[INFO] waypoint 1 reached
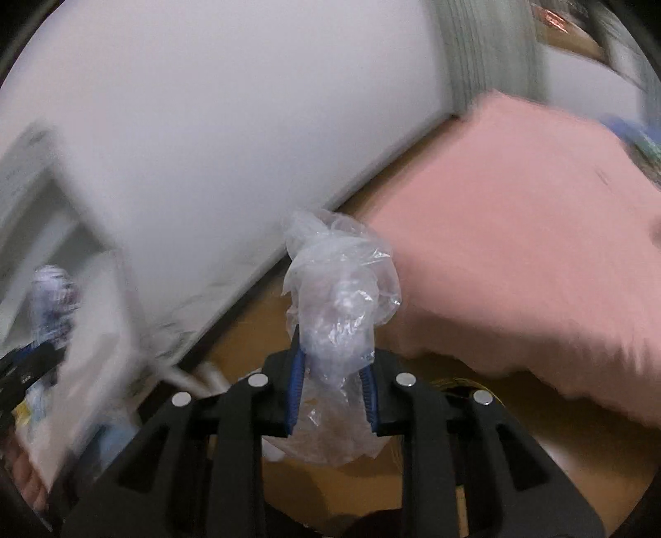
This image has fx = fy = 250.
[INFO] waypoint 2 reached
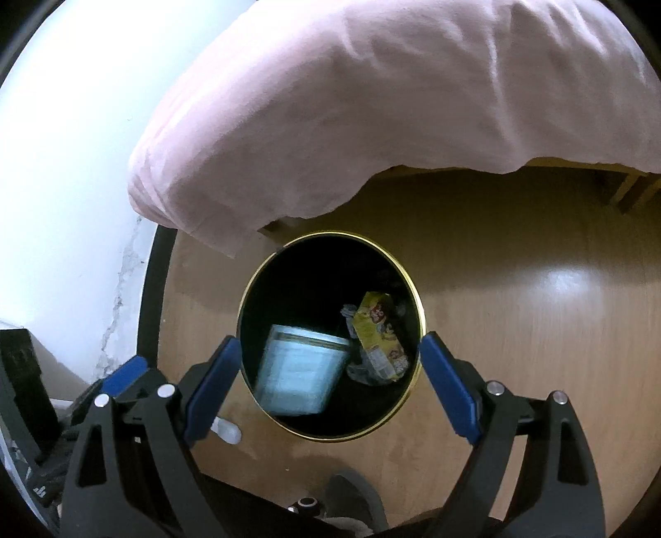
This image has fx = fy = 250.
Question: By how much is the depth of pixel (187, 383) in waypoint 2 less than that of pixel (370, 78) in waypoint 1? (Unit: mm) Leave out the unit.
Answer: 1038

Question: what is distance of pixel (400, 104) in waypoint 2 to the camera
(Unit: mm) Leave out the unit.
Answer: 183

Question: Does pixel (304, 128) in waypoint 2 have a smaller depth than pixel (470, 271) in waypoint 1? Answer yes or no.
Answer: Yes

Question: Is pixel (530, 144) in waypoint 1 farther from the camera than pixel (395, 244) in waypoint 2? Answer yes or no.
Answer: Yes

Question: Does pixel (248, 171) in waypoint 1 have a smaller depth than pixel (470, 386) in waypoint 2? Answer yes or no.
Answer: No

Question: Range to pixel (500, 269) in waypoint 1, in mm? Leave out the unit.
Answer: 390

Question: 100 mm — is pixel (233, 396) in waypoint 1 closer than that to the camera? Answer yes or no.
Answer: Yes

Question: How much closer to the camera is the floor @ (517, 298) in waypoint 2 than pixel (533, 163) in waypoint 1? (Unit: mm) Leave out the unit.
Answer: 210

